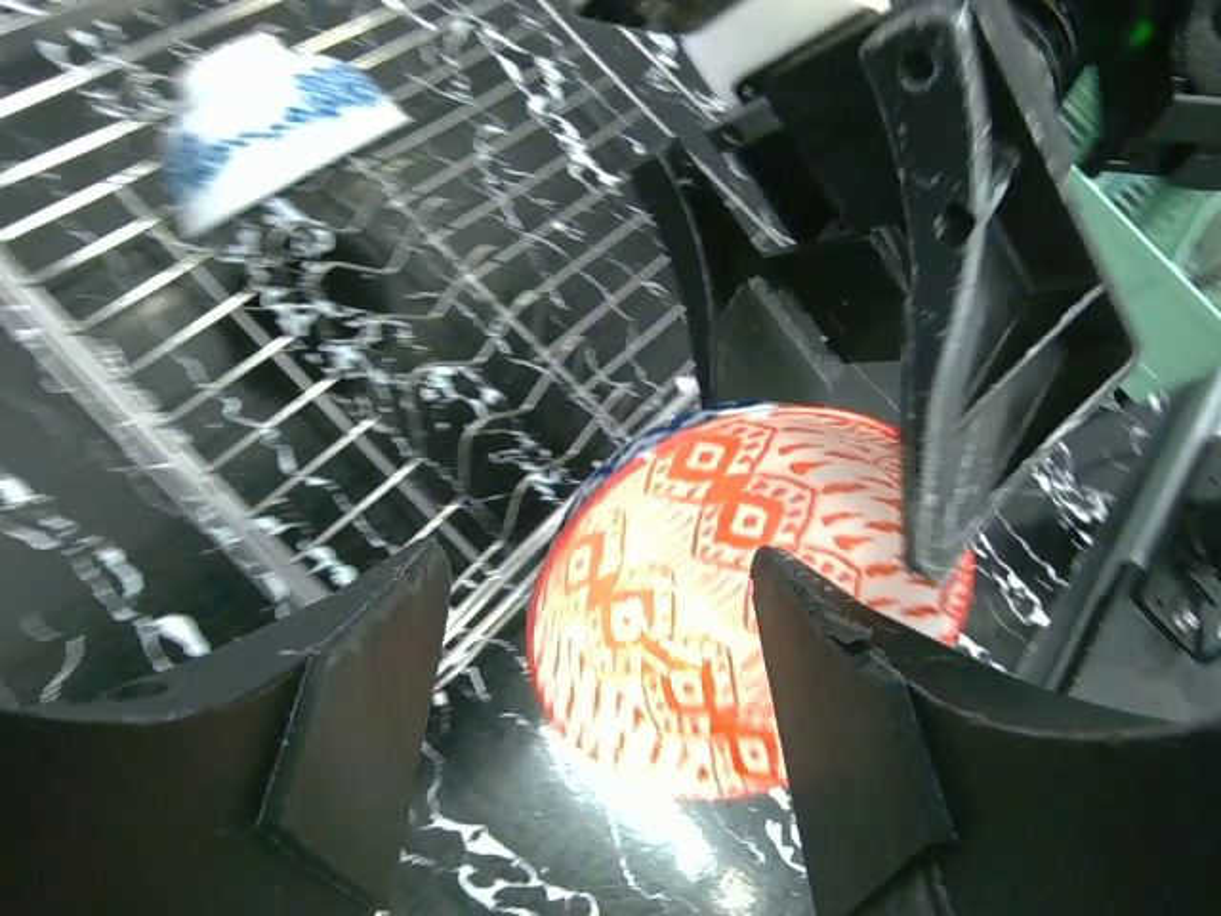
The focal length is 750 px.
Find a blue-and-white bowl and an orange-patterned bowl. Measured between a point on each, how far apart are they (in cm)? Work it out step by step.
Blue-and-white bowl: at (268, 115), depth ≈ 29.7 cm
Orange-patterned bowl: at (725, 613), depth ≈ 17.7 cm
Offset across the image ≈ 24.2 cm
Depth offset = 29.7 - 17.7 = 12.0 cm
Total distance = √(offset across the image² + depth offset²) = √(24.2² + 12.0²) = 27.0 cm
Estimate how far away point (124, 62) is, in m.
0.42
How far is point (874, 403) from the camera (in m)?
0.52
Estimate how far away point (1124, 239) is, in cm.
53.0
